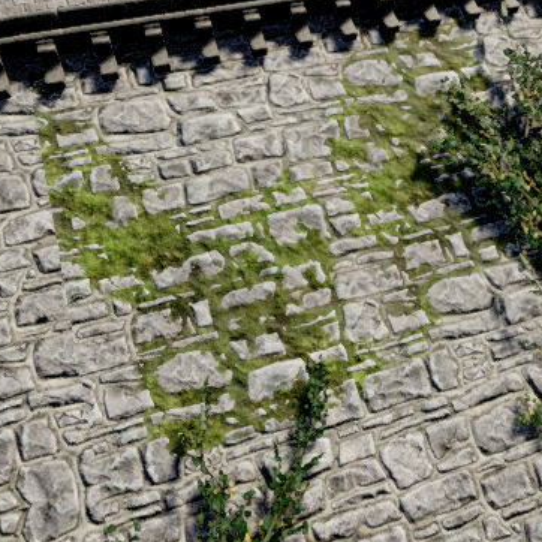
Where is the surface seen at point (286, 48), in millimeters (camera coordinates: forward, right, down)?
(10045, 368, -4723)

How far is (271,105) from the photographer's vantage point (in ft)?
31.8

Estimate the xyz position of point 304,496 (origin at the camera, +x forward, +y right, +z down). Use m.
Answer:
(7.84, 0.58, 3.64)

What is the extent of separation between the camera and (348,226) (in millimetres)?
9061

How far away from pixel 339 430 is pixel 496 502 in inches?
115

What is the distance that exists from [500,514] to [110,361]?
7025mm

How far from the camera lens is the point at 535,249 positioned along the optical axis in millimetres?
8864

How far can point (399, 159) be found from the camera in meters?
9.47

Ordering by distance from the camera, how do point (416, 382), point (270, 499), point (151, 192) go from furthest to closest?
point (151, 192) > point (416, 382) > point (270, 499)

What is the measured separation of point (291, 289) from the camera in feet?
28.6

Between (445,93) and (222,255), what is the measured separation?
229 inches

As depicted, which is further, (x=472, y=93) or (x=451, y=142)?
(x=472, y=93)

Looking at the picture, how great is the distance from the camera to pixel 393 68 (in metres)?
10.0

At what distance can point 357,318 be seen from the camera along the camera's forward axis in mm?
8611

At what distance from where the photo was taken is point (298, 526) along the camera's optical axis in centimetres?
772

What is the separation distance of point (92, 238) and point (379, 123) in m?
6.01

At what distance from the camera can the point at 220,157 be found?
367 inches

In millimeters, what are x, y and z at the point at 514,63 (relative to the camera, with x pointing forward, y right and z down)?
(10212, 5495, -4674)

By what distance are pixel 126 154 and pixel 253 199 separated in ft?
8.32

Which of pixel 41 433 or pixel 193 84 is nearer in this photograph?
pixel 41 433

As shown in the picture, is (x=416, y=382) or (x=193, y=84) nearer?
(x=416, y=382)

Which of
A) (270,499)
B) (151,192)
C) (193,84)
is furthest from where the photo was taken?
(193,84)

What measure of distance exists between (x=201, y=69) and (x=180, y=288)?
456 centimetres
